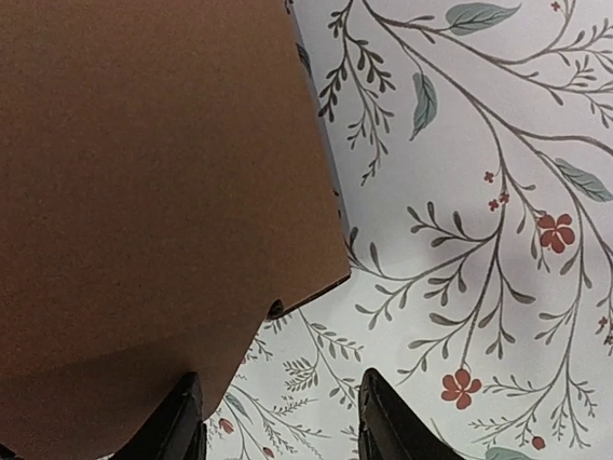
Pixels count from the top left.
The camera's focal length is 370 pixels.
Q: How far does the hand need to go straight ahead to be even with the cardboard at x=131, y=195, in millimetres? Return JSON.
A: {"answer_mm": 9}
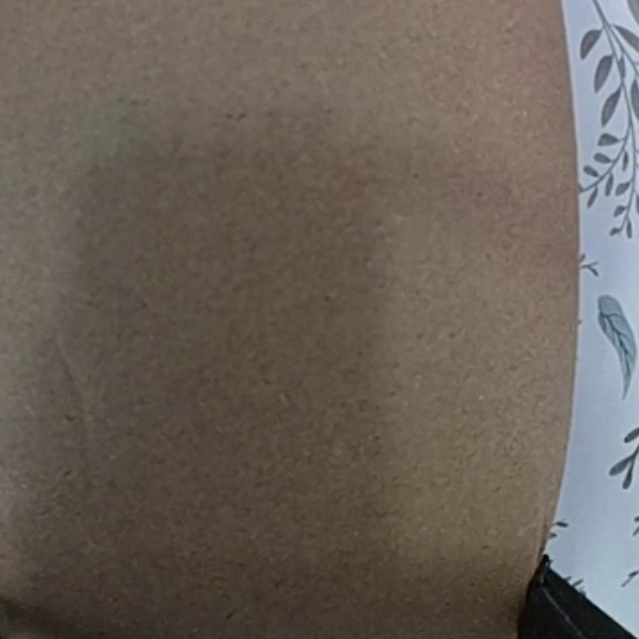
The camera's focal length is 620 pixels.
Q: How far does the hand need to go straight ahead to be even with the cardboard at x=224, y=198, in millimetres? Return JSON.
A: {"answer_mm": 5}
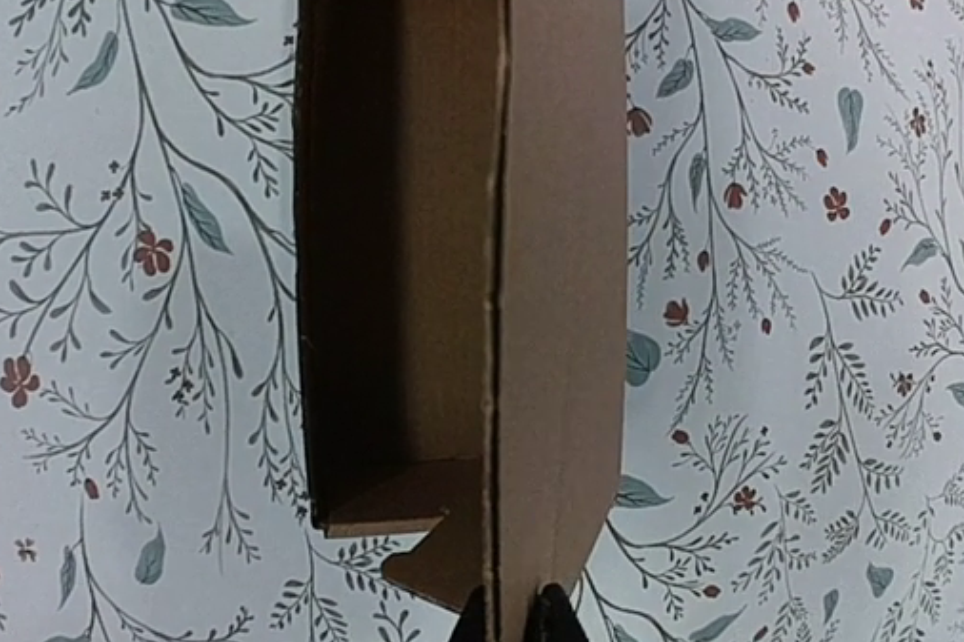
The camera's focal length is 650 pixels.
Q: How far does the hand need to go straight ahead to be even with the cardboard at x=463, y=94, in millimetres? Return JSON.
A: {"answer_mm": 167}
